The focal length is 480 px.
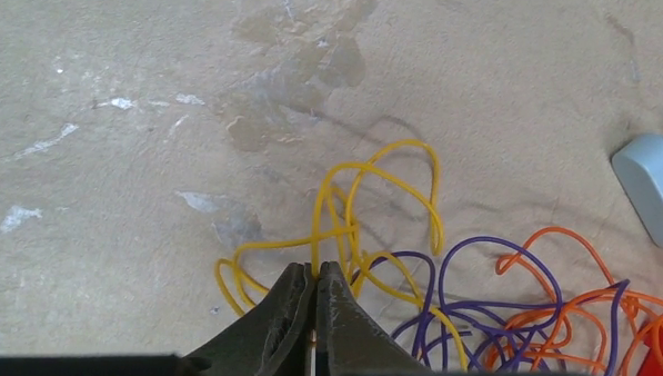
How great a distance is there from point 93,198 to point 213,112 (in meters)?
0.051

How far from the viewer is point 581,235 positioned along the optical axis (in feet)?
0.685

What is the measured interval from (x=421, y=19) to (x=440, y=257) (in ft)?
0.310

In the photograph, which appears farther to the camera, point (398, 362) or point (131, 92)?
point (131, 92)

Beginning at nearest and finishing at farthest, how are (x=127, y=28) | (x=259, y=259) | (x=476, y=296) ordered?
(x=127, y=28) → (x=259, y=259) → (x=476, y=296)

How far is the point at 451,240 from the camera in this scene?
19.7cm

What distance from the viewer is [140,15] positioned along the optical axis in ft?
0.525

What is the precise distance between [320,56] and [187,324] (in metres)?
0.111

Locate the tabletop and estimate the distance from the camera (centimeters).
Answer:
[86, 87], 16.0 centimeters

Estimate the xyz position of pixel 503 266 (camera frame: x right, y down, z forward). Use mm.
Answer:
(74, 34, 204)

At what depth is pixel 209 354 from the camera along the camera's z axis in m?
0.078

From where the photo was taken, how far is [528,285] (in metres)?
0.207

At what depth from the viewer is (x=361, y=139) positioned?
7.17 inches

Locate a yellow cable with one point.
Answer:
[402,184]

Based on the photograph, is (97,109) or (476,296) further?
(476,296)

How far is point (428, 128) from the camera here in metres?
0.187

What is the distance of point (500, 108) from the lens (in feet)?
0.629

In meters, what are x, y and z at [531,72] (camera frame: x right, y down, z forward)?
(0.081, -0.047, 0.192)
